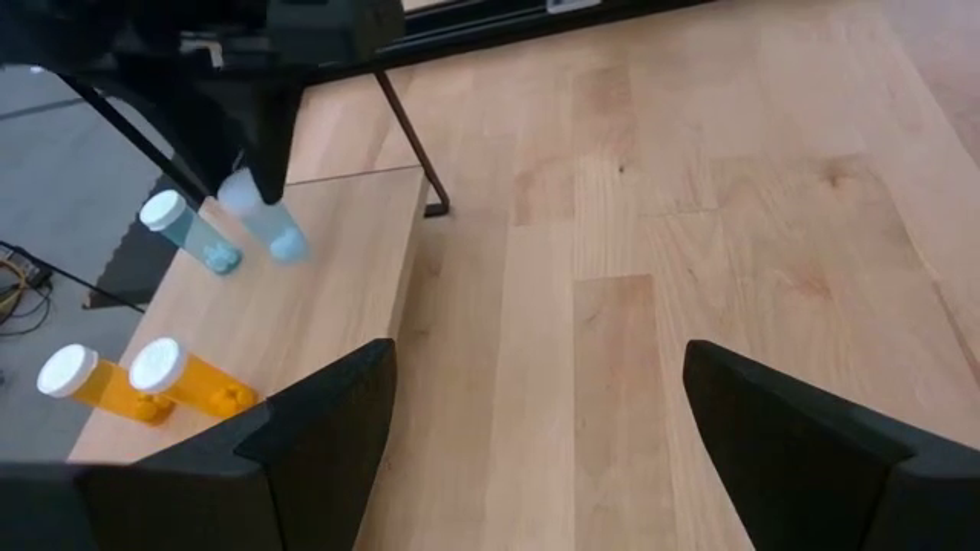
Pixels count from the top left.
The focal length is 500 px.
> To drag the bottle at [169, 216] away from the centre of the photo, which way should it be pulled, left or right?
(1) right
(2) left
(2) left
> In a Cartesian frame with y pointing up over the image, would subtracting the y of the white cap at [69, 366] from the y of the bottle at [169, 216] give a negative or positive number?
(1) negative
(2) positive
(2) positive
> Suppose the wrist-camera picture is spun 180 degrees. Of the white cap at [69, 366] or the bottle at [169, 216], which ends up closer to the image's bottom?
(1) the white cap
(2) the bottle
(2) the bottle
